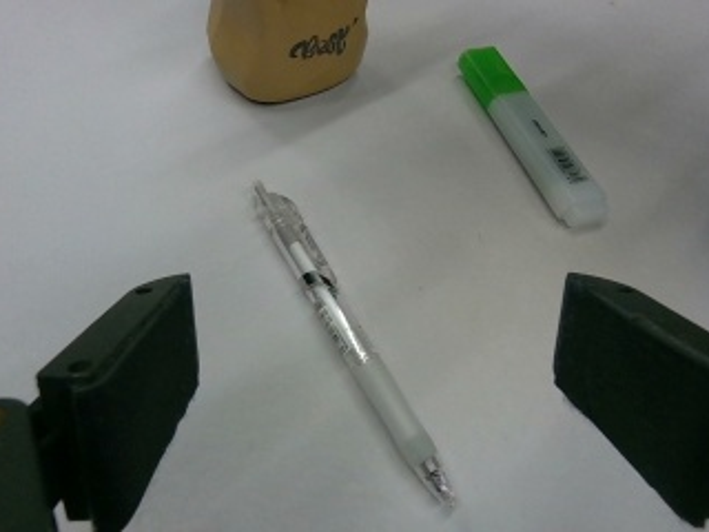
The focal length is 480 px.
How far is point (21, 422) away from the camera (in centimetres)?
6.0

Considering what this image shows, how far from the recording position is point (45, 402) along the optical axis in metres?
0.06

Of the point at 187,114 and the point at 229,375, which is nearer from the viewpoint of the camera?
the point at 229,375

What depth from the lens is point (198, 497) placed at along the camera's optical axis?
0.15 meters

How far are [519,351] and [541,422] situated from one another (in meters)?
0.03

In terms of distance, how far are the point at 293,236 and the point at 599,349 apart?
0.445 ft

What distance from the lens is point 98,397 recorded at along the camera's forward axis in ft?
0.20

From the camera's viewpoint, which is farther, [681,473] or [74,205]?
[74,205]

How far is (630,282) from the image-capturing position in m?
0.22

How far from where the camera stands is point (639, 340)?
7.9 centimetres

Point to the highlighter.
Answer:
(535, 138)

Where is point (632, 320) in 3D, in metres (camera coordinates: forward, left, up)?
(0.080, -0.046, -0.009)

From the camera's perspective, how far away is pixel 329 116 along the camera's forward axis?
0.25 m

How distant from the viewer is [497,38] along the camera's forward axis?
31.6 cm

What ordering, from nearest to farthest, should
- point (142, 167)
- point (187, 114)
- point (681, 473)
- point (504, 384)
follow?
point (681, 473) < point (504, 384) < point (142, 167) < point (187, 114)

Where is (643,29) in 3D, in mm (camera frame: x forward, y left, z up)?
(349, -207, 169)

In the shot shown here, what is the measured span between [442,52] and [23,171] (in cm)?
24.0

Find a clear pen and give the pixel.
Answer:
(346, 338)

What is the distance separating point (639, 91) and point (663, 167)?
2.59 inches
